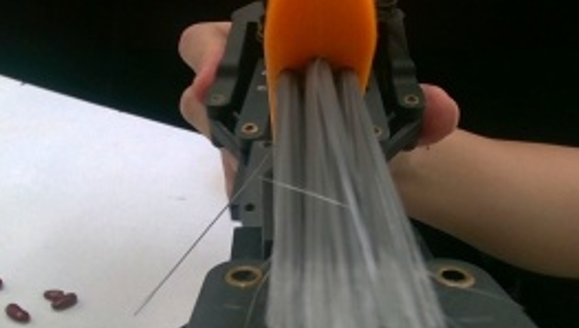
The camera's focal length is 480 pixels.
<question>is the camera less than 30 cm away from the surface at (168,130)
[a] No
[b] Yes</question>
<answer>[a]</answer>
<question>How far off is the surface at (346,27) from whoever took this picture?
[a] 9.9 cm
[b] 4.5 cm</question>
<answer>[a]</answer>
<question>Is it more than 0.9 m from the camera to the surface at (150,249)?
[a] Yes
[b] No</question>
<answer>[b]</answer>
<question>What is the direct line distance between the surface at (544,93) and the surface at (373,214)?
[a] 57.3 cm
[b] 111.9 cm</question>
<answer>[b]</answer>
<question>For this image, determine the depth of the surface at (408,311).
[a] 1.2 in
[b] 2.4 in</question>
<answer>[b]</answer>
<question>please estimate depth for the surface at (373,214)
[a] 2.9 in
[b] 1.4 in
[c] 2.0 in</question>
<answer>[a]</answer>
